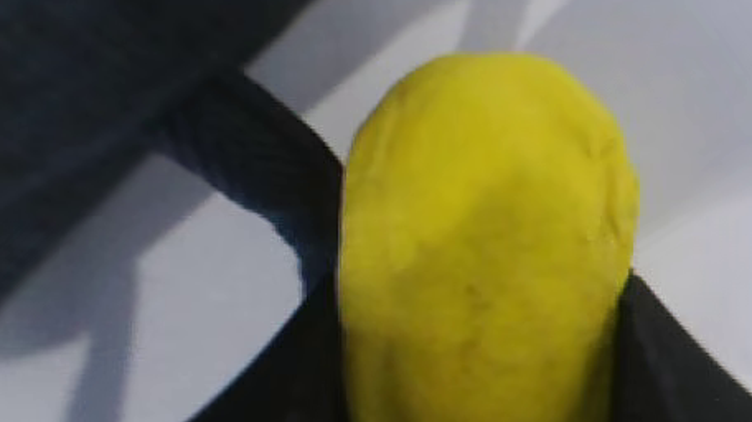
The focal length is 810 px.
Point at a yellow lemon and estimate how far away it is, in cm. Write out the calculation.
Pixel: (490, 196)
Edges: (338, 291), (615, 311)
Apparent size = √((615 - 338)² + (311 - 291)²) = 278 px
Physical size ≈ 3.5 cm
Depth = focal length · physical size / apparent size = 810 · 3.5 / 278 = 10.2 cm
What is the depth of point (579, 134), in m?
0.10
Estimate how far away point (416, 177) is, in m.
0.10
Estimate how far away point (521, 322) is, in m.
0.10
